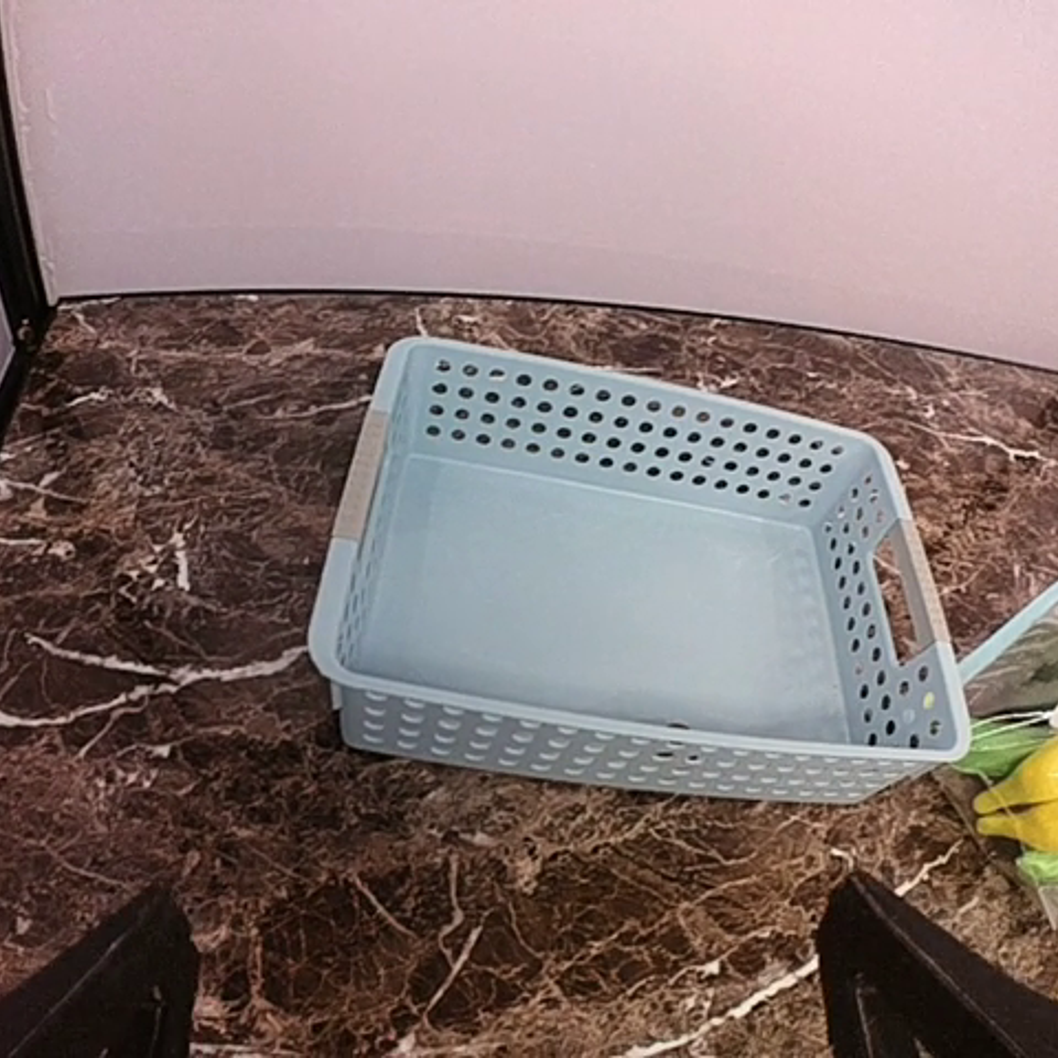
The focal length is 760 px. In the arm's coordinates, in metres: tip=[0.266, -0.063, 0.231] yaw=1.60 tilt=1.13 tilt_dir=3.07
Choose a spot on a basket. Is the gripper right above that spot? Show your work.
Basket: at (596, 574)
Spot straight below the gripper: (400, 1020)
Offset right in the image ≈ 0.096 m
Offset up in the image ≈ 0.232 m
Image right, in the arm's axes = (cos(yaw), sin(yaw)) = (cos(1.60), sin(1.60)) = (-0.029, 1.000)
Image up, in the arm's axes = (-sin(yaw), cos(yaw)) = (-1.000, -0.029)
Move = offset right × image right + offset up × image up = 0.096 × (-0.029, 1.000) + 0.232 × (-1.000, -0.029) = (-0.235, 0.089) m
Goal = tip + move = (0.266, -0.063) + (-0.235, 0.089) = (0.031, 0.026) m
Distance to move = √((-0.235)² + 0.089²) = 0.251 m
Lined up (within 0.02 m)? 0.251 ≥ 0.02, so no
